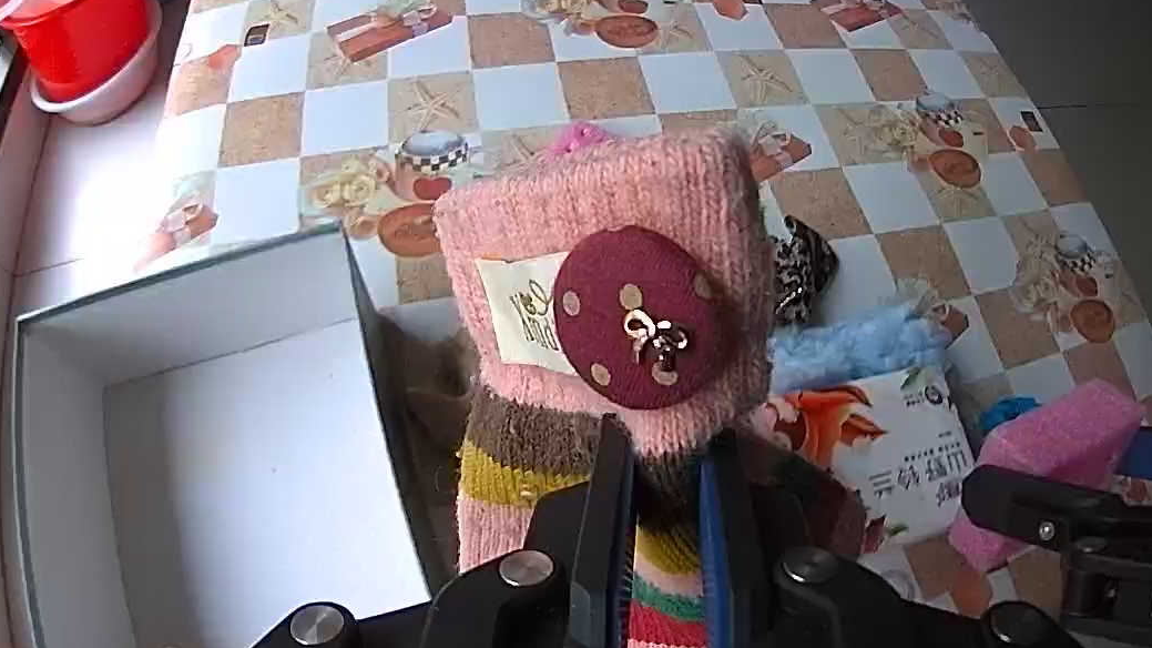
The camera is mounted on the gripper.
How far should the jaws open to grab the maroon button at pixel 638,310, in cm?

2.8 cm

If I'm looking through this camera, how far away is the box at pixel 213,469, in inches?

12.5 in

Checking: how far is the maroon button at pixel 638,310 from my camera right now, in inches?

3.9 in

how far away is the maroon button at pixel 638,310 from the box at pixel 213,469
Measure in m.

0.353 m

